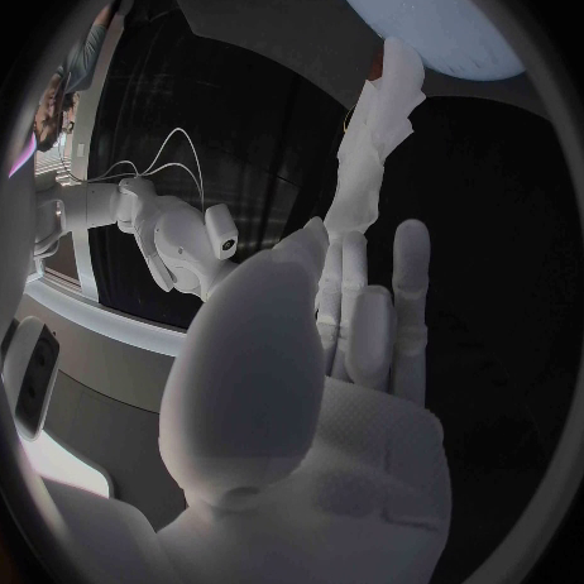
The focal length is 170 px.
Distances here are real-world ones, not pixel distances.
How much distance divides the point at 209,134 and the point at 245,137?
216mm

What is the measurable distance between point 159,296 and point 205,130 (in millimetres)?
1039

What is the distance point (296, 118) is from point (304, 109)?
0.064m

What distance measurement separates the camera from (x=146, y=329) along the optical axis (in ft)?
3.855

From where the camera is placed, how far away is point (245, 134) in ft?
2.696

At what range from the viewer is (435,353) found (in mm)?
445

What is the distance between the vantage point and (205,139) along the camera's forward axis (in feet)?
2.544

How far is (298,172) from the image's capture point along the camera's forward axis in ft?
3.293

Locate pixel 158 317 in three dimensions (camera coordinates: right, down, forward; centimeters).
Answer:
(-117.4, 17.9, 124.6)

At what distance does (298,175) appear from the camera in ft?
3.325

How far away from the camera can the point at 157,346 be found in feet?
3.774

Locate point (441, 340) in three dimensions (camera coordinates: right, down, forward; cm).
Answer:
(49.1, 12.7, 42.8)

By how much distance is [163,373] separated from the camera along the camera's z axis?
1.064 metres

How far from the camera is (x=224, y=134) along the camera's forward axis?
790mm

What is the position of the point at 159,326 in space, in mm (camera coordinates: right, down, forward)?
(-1167, 242, 1249)

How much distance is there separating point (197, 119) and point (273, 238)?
802mm

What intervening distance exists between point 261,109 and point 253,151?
8.12 inches

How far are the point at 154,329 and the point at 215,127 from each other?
135.1 centimetres
